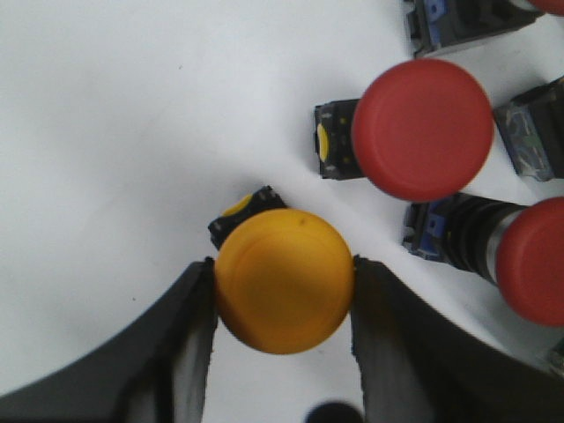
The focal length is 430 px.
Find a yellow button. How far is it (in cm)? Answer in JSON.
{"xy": [285, 280], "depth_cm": 11.3}
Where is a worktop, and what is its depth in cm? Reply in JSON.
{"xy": [115, 131], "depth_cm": 17.9}
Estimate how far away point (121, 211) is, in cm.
18.2
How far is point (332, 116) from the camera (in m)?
0.147
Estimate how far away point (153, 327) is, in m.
0.084
